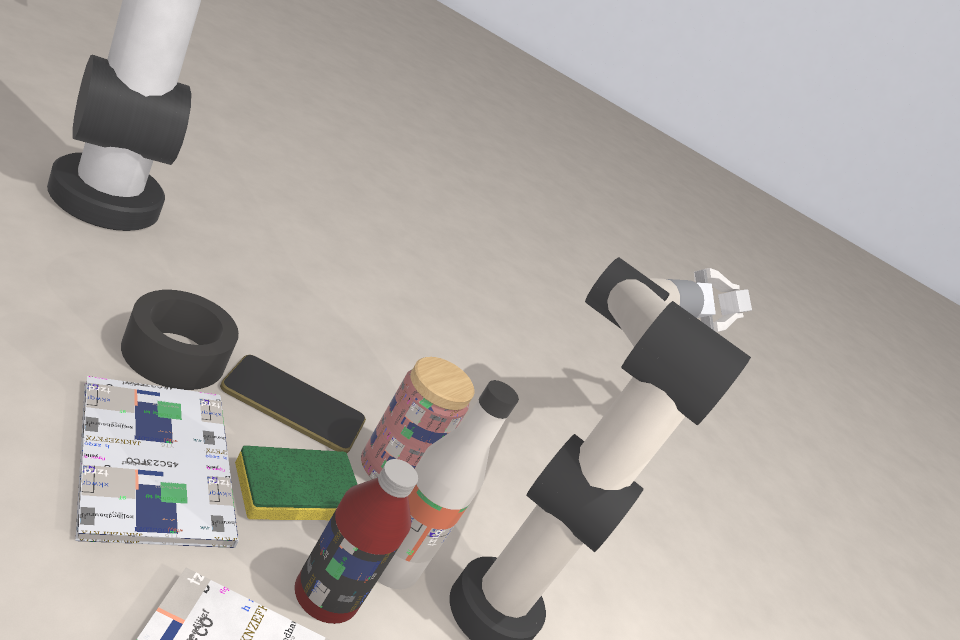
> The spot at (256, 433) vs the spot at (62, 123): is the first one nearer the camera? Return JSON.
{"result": true}
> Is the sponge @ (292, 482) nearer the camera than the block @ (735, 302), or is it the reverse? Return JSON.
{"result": "sponge"}
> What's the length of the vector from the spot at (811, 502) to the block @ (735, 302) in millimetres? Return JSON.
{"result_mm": 444}
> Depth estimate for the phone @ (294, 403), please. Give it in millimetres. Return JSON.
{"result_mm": 892}
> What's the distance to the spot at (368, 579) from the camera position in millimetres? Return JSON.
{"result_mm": 673}
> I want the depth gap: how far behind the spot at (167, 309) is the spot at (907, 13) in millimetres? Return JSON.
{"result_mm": 2418}
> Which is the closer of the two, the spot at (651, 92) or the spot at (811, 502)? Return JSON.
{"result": "spot at (811, 502)"}
